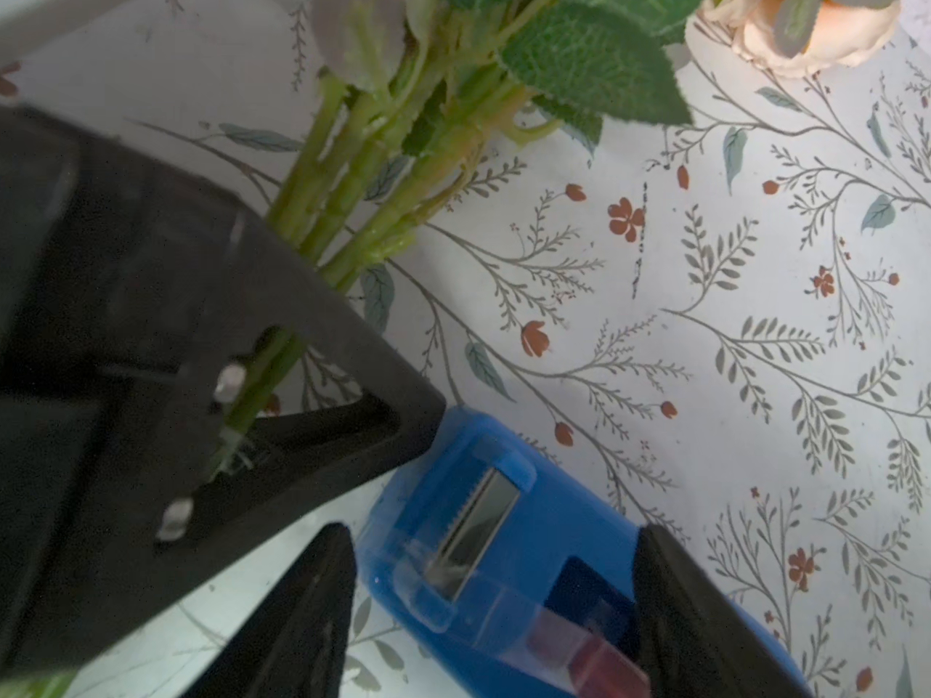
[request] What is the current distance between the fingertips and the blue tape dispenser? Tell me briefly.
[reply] Close to 23mm.
